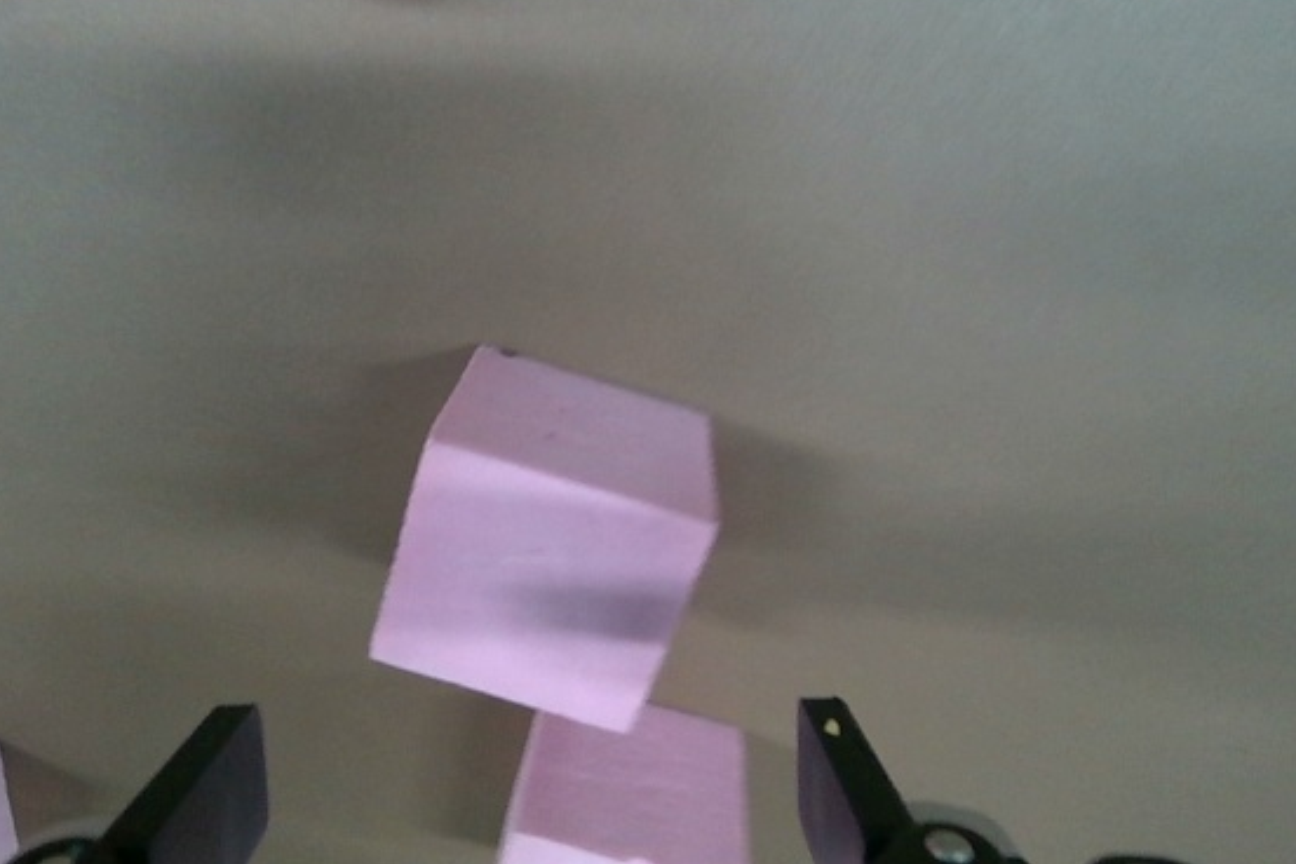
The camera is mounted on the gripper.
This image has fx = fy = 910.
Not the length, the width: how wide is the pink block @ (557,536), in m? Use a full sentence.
The pink block @ (557,536) is roughly 0.062 metres across.
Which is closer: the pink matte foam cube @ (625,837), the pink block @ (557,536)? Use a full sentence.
The nearer to the camera, of the pink matte foam cube @ (625,837) and the pink block @ (557,536), is the pink block.
